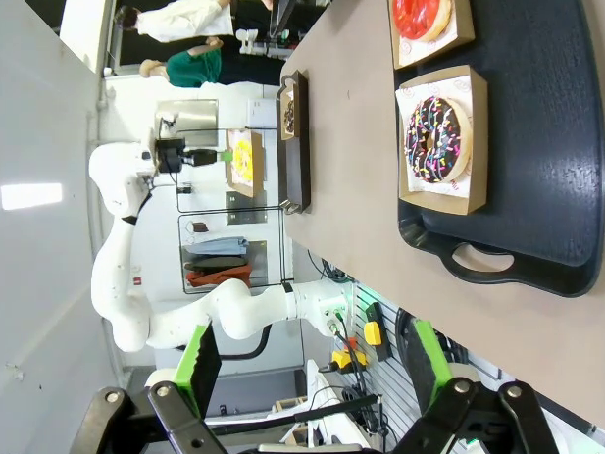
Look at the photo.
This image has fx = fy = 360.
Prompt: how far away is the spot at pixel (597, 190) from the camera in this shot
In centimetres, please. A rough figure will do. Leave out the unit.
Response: 20

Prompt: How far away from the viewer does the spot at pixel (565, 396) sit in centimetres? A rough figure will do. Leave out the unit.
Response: 22

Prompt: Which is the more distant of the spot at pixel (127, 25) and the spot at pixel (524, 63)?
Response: spot at pixel (127, 25)

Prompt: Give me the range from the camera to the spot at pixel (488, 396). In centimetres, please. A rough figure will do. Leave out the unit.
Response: 9

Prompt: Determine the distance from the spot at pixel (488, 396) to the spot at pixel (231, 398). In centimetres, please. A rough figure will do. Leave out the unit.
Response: 509

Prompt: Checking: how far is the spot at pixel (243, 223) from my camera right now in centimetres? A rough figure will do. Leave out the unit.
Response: 452

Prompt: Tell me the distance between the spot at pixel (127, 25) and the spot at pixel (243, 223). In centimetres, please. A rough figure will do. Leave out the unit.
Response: 287

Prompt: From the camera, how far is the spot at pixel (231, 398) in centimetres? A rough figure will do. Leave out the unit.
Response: 449

